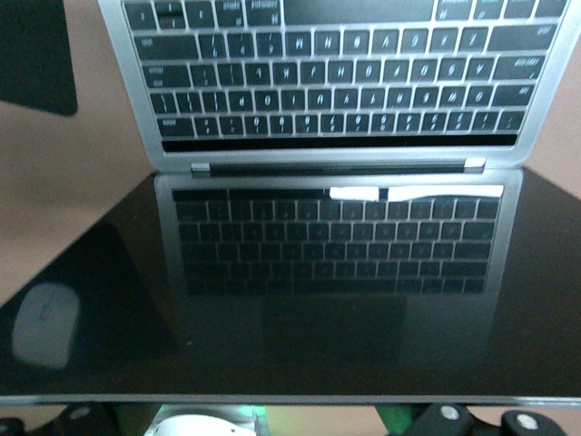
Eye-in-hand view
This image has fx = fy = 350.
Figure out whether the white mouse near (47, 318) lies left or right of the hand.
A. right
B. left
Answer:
B. left
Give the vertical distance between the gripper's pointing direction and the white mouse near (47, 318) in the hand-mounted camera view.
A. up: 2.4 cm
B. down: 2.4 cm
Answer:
A. up: 2.4 cm
